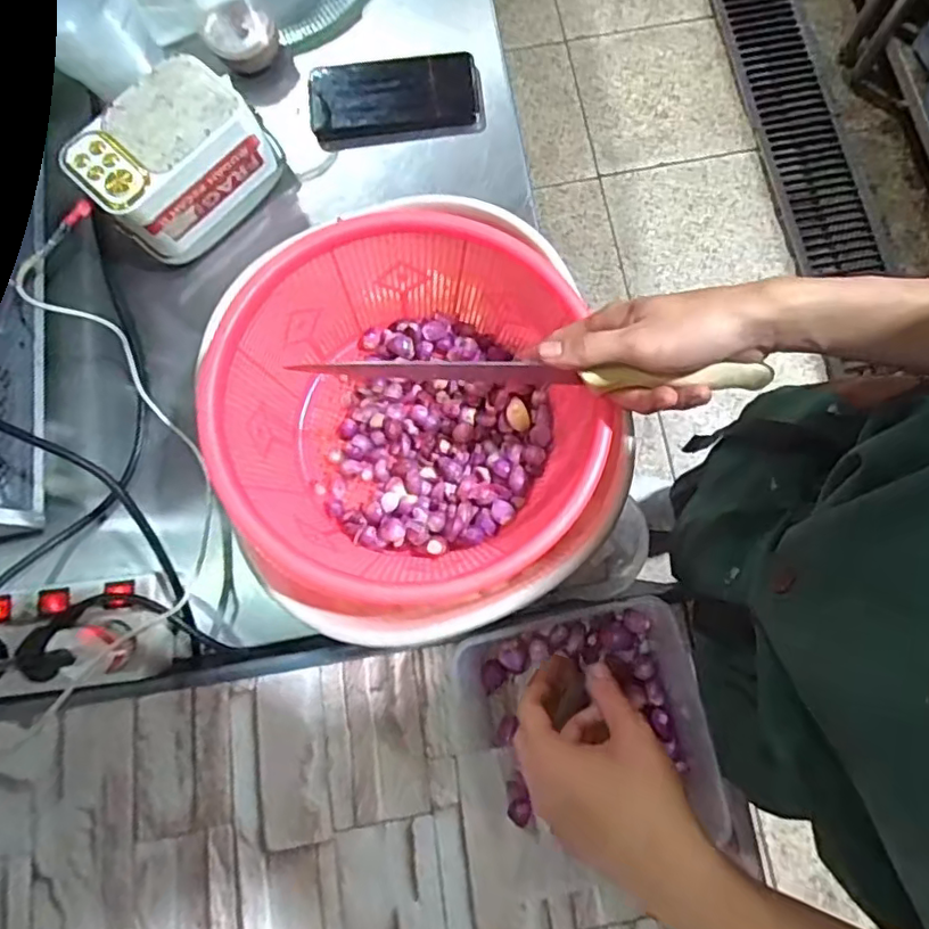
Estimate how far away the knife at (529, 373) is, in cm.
40.6
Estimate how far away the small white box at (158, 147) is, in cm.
58.5
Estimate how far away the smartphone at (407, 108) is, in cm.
64.3
